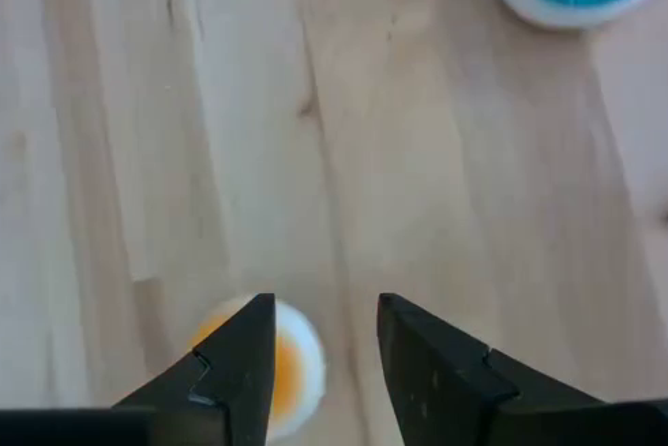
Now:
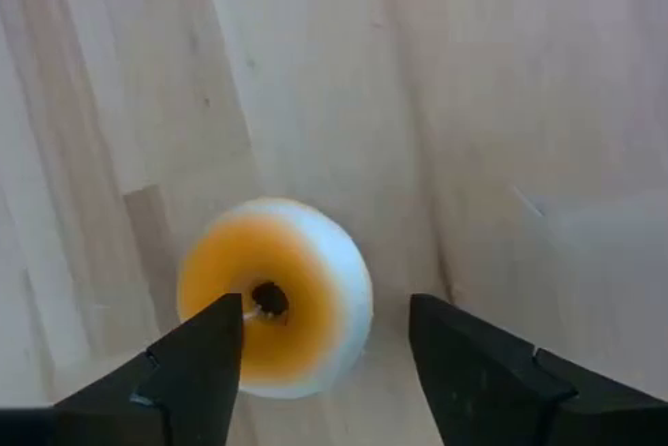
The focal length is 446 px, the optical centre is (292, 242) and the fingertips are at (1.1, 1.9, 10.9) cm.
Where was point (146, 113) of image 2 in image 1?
[157, 228]
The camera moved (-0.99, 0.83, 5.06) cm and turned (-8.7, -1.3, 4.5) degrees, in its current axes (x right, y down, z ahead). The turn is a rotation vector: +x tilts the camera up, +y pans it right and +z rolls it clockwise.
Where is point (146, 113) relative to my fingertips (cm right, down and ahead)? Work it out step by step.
Same point in image 1: (157, 228)
Lens distortion: small
With the camera's turn undone = (157, 228) rotated by (8.7, 1.3, -4.5) degrees = (163, 170)
Shift in y = 170 - 113 = 57 px
Pixels from centre = 170 - 242 = -72 px
Depth = (focal length * move down - pixels from centre * move ahead) / shift = (446 * 0.83 - (-72) * 5.06) / 57 = (370.18 - (-364.32)) / 57 = 734.5 / 57 = 12.9 cm
Right of the camera = (x - centre x) * depth / focal length = (146 - 292) * 12.9 / 446 = -4.2 cm
Down from the camera = (y - centre y) * depth / focal length = (113 - 242) * 12.9 / 446 = -3.7 cm
Offset = (right, down, depth) - fingertips = (-4.2, -3.7, 12.9) - (1.1, 1.9, 10.9) = (-5.3, -5.6, 2.0) cm
Is that point where the fingertips would close? no
